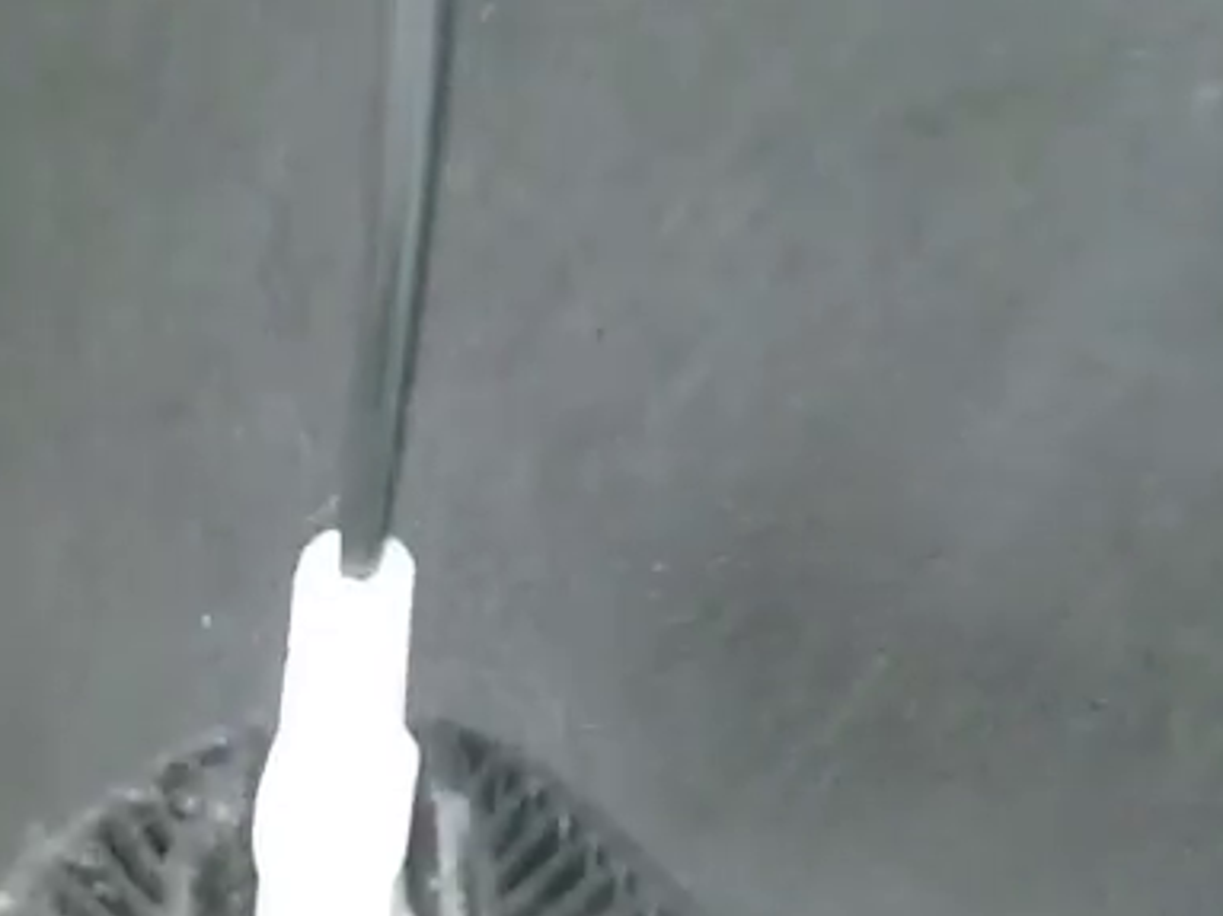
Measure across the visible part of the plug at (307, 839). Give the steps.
True size: about 1.3 cm
Edges: (254, 832), (406, 853)
Size in the image = sqrt((406 - 254)^2 + (853 - 832)^2) = 153 px
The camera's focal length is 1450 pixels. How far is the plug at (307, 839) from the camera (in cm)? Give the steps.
Distance = focal length * true size / size in the image = 1450 * 1.3 / 153 = 12.3 cm
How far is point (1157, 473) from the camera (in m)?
0.178
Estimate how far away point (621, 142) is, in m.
0.167
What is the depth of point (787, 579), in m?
0.181
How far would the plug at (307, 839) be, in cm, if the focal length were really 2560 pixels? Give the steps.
Distance = focal length * true size / size in the image = 2560 * 1.3 / 153 = 21.8 cm
